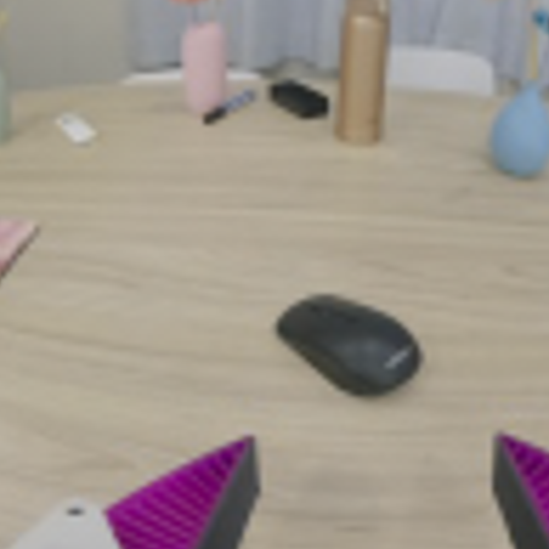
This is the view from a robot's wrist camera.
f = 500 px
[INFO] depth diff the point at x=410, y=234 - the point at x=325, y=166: -122mm
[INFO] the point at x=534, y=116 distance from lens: 522mm
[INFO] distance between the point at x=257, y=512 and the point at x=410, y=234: 315mm
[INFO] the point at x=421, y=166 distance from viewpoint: 599mm
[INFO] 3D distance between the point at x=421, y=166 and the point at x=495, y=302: 266mm
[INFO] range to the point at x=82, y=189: 570mm
